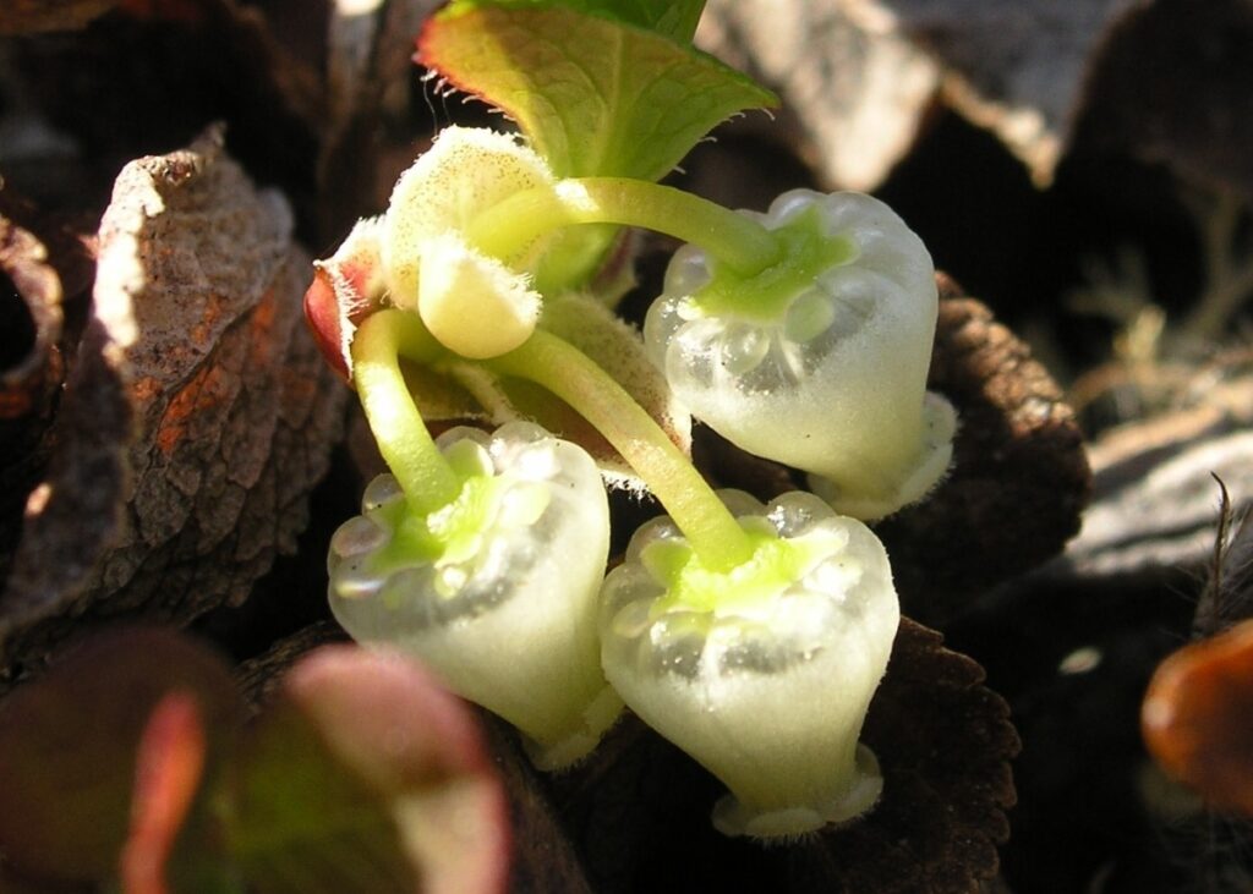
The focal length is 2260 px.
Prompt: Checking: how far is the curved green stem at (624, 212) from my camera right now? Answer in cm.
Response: Roughly 3.7 centimetres.

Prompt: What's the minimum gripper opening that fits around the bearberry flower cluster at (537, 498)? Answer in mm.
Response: 11 millimetres, roughly.

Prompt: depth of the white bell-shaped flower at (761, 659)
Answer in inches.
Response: It's about 1.3 inches away.

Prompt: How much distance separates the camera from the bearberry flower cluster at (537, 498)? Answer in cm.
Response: The depth is 3.5 centimetres.

